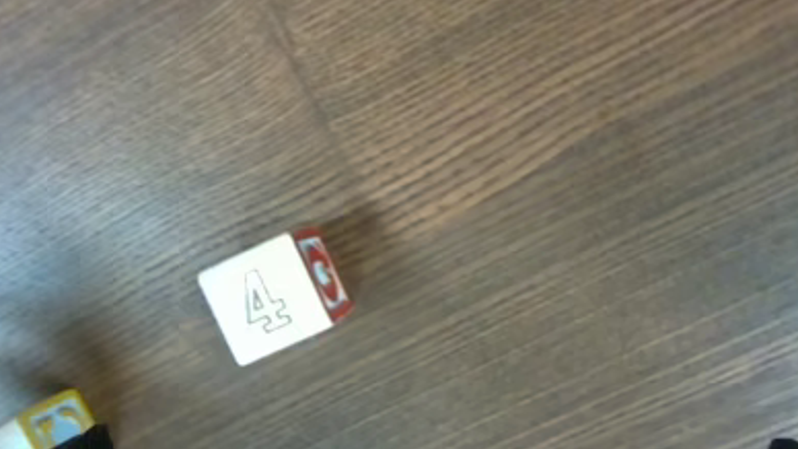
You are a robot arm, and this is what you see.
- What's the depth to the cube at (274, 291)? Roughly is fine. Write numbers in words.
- Nineteen centimetres.
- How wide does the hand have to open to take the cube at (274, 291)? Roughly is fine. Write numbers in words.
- Four centimetres.
